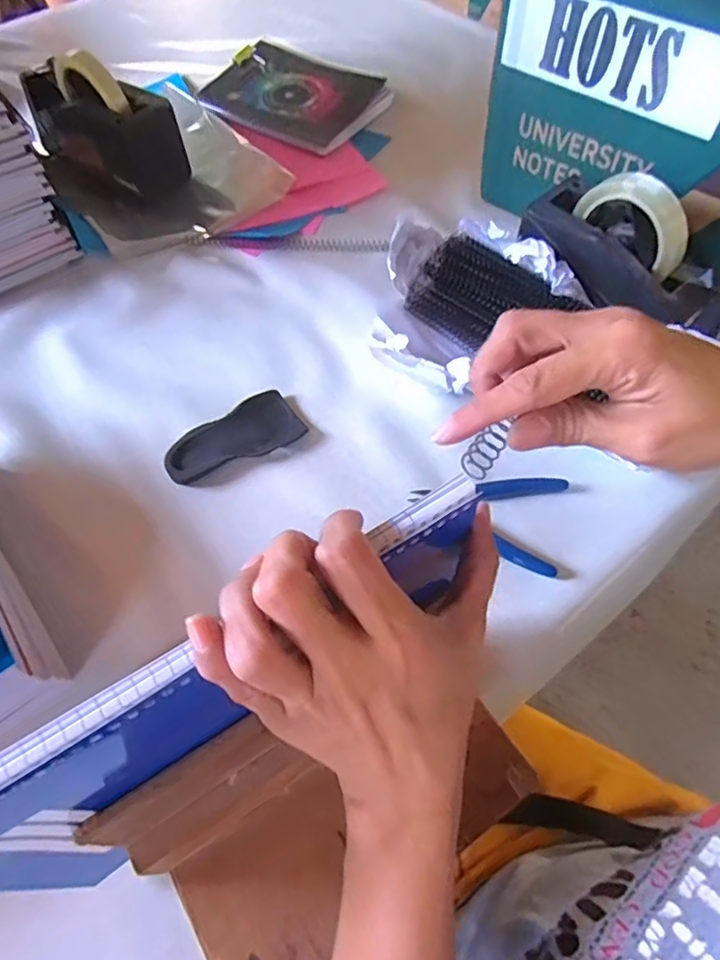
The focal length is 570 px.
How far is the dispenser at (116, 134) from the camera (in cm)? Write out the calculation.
Edge pixels: (22, 88), (187, 153)
True size: about 20.9 cm
Size in pixels = sqrt((187 - 22)^2 + (153 - 88)^2) = 177 px
Depth = focal length * true size / size in pixels = 570 * 20.9 / 177 = 67.3 cm
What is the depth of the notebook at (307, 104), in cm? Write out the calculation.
Edge pixels: (218, 74), (373, 122)
True size: about 22.0 cm
Size in pixels = sqrt((373 - 218)^2 + (122 - 74)^2) = 162 px
Depth = focal length * true size / size in pixels = 570 * 22.0 / 162 = 77.4 cm
